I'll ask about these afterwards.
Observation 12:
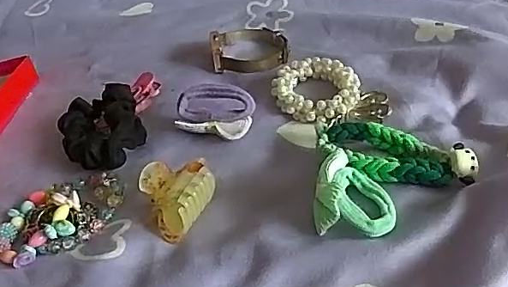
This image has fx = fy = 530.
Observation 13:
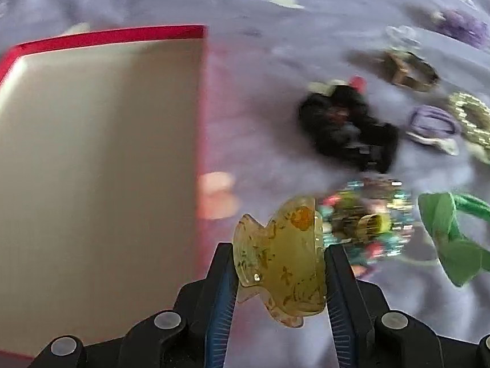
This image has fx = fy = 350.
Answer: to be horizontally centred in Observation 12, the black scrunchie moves right.
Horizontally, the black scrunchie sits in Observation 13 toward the right.
